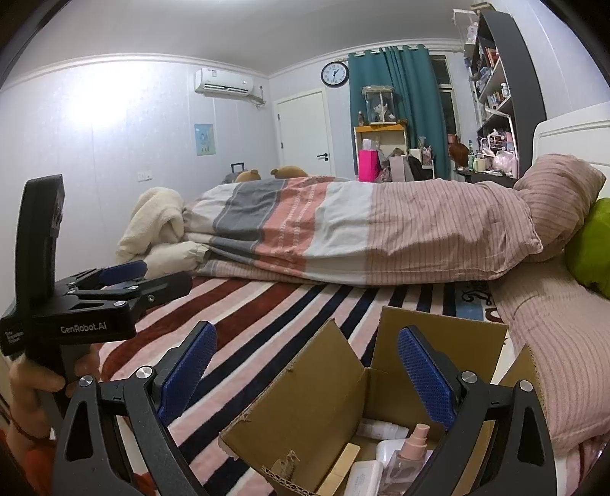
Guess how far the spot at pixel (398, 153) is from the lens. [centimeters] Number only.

241.9

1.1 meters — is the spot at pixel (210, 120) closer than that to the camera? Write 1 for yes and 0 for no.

0

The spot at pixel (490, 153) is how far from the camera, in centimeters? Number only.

106.0

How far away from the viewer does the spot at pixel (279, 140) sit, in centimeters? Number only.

333.4

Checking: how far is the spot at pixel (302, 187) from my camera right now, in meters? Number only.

0.762

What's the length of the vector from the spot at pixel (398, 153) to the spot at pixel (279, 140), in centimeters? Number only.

186.2

